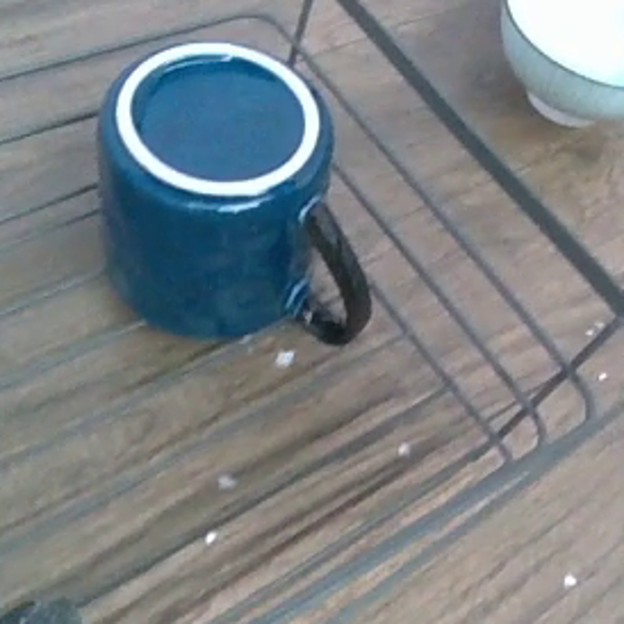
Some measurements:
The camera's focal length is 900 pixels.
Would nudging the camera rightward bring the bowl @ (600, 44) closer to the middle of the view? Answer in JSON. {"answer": "yes"}
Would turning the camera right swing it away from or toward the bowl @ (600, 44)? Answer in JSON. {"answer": "toward"}
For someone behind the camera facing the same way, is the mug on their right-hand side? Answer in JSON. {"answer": "no"}
